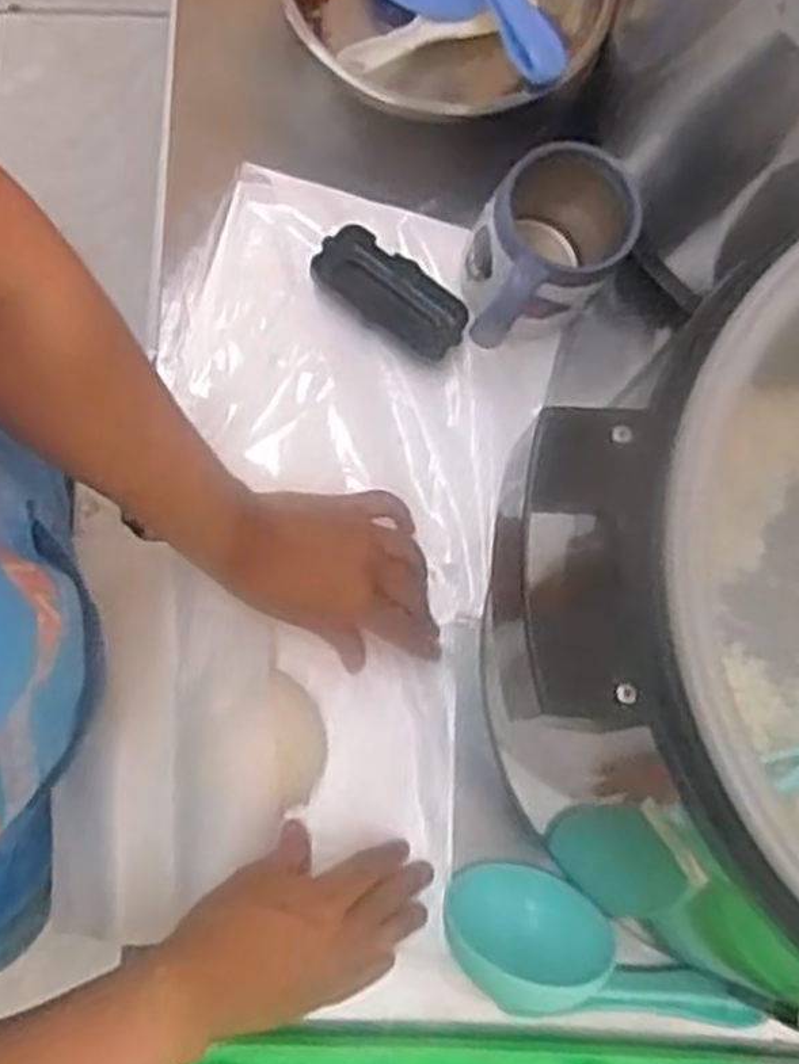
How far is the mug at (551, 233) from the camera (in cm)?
69.8
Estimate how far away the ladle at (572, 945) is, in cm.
62.5
